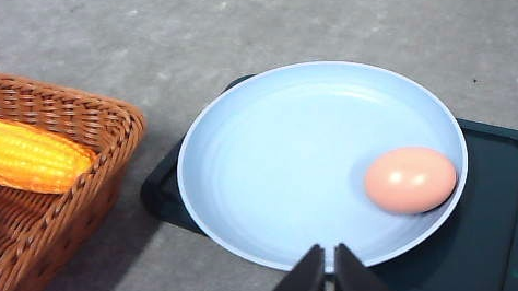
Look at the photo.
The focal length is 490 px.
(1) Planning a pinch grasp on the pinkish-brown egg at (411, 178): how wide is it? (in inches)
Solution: 2.3 inches wide.
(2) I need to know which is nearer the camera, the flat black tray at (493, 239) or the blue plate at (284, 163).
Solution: It's the flat black tray.
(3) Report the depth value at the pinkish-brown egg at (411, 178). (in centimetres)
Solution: 30.2 centimetres from the camera.
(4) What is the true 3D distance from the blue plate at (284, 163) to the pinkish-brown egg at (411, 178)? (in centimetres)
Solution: Roughly 10.4 centimetres in a straight line.
